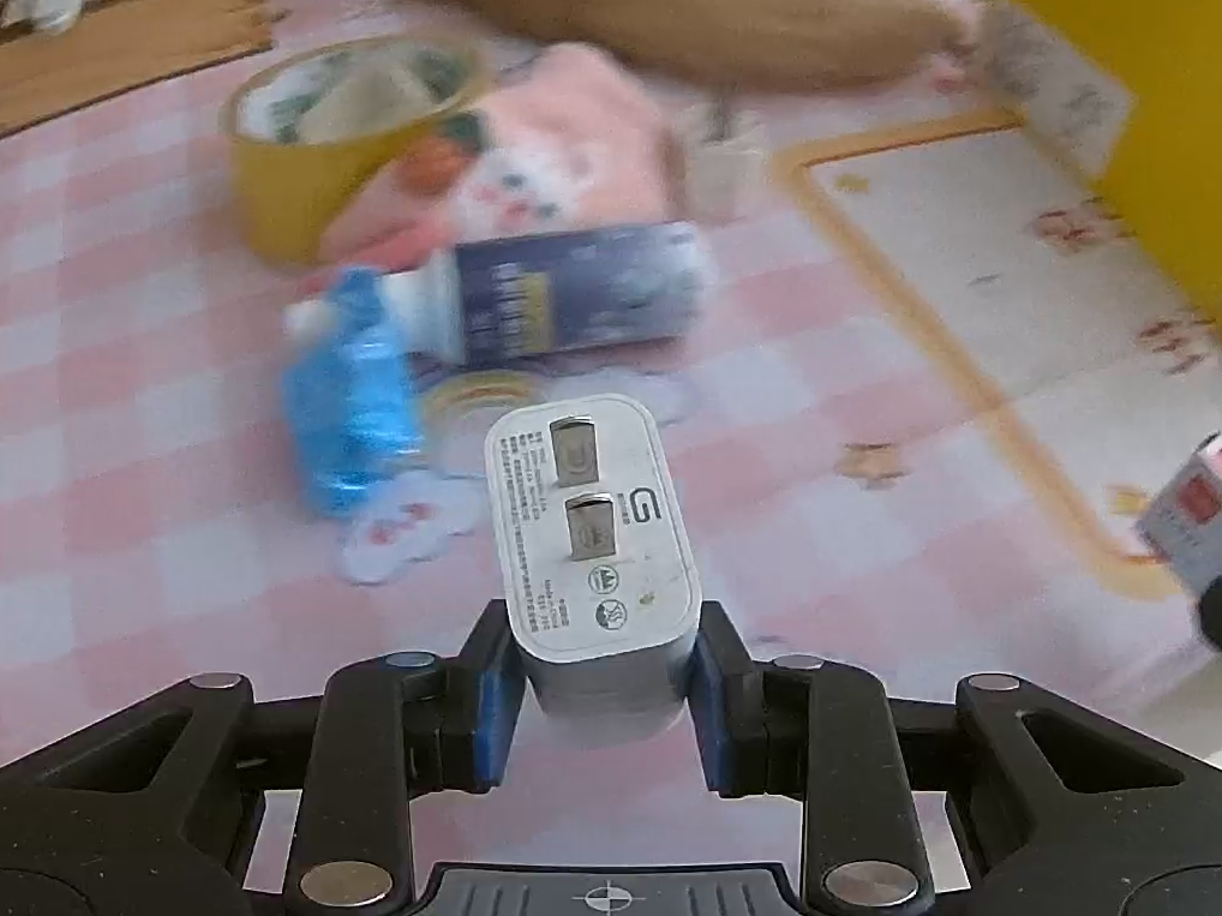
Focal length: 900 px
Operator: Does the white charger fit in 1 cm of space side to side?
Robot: No.
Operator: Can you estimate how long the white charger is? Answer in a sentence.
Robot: That's around 4.8 cm.
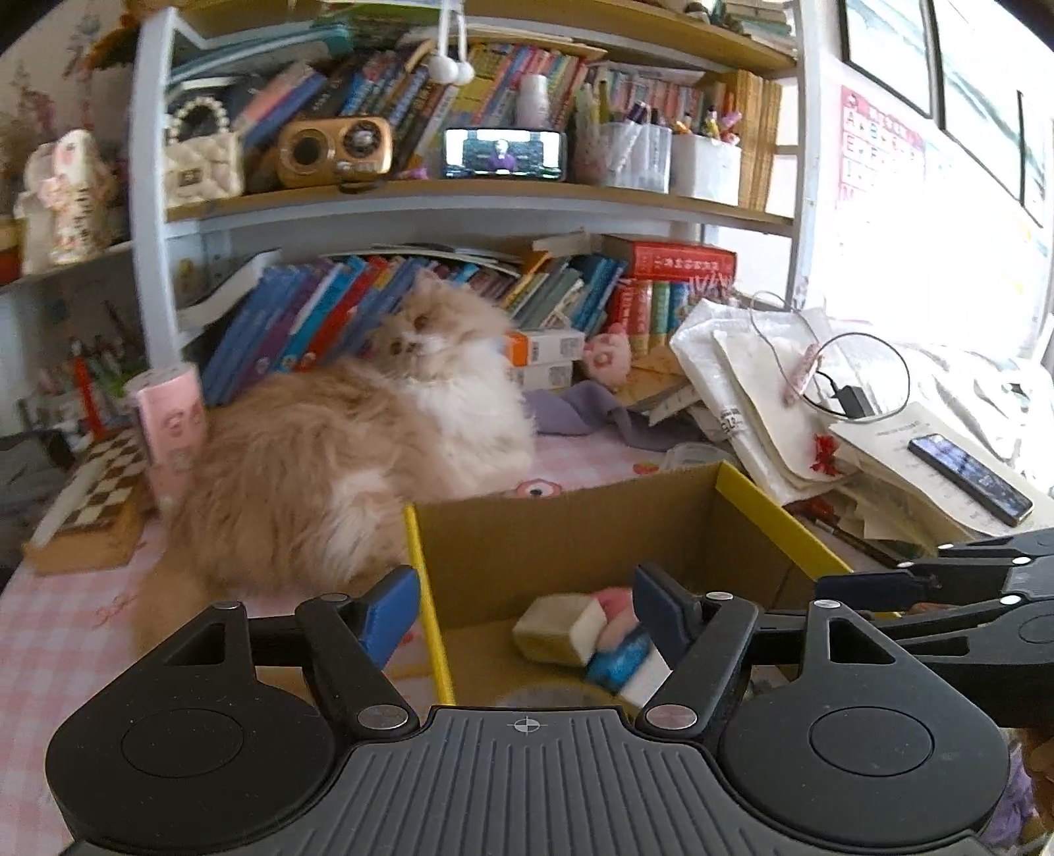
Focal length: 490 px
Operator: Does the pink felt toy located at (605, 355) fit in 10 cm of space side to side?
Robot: Yes.
